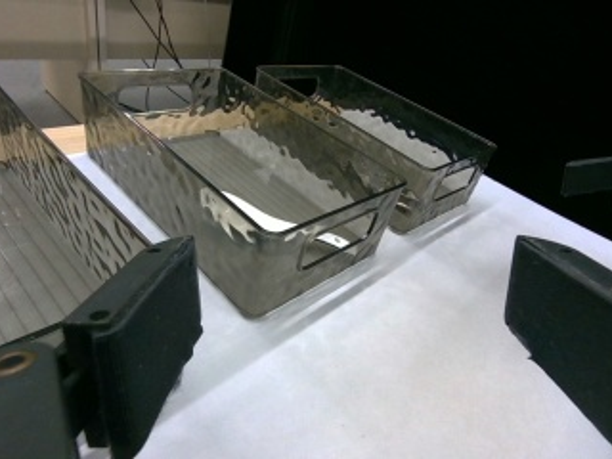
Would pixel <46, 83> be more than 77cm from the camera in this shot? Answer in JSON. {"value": true}
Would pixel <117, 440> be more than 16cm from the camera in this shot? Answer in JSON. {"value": false}
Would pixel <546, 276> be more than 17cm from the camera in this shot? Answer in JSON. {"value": false}
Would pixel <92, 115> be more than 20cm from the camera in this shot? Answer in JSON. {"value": true}
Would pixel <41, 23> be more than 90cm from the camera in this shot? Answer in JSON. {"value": true}
